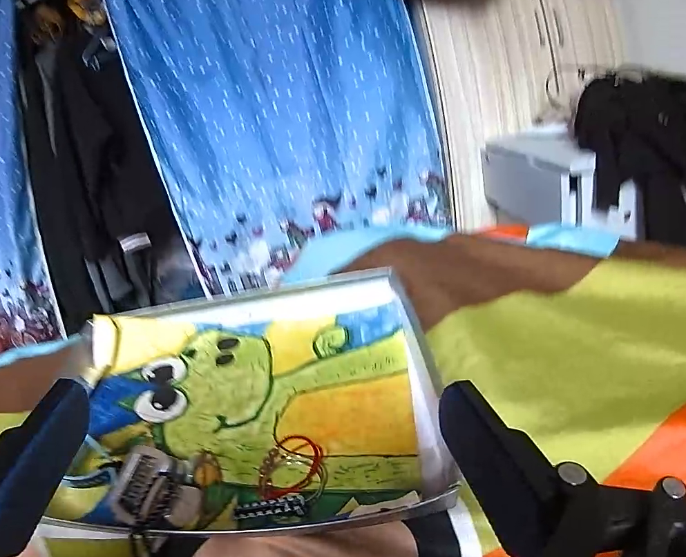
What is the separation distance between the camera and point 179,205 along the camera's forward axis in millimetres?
920

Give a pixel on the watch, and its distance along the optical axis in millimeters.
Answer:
(148, 486), 252 millimeters

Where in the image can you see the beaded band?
(271, 506)

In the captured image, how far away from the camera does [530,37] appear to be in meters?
0.901

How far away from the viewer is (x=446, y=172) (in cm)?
101.2

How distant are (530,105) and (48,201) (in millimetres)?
1283

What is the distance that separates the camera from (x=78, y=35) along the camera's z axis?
2.669 ft

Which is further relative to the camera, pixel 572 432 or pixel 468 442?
pixel 572 432

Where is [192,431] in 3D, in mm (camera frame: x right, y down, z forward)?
(-125, 134, 333)

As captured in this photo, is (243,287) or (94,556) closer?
(94,556)

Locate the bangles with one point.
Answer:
[296,462]

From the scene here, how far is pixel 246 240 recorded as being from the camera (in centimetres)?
99.2

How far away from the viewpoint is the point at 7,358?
0.483 meters

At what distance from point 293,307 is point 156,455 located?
21.3 cm

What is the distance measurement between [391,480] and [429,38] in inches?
38.21

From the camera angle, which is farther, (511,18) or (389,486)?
(511,18)

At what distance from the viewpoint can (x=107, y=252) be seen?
3.347ft

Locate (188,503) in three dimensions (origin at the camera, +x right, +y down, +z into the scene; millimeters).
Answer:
(-103, 164, 259)

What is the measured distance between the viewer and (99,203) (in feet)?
3.084

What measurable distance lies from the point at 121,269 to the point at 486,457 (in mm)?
1190
